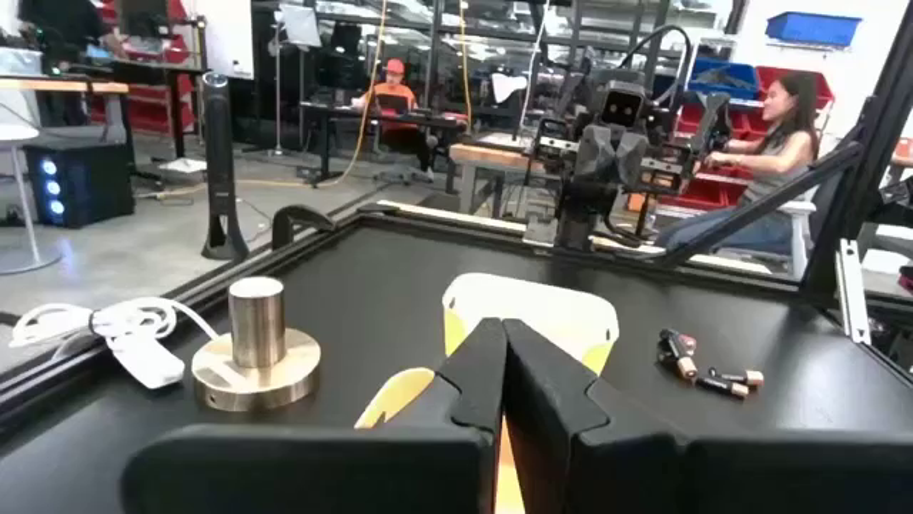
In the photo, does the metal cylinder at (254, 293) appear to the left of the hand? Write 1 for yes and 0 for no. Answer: 1
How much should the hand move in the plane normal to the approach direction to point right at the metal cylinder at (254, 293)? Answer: left 0.175m / down 0.092m
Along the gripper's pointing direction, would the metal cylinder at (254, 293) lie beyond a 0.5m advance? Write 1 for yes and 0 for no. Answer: 0
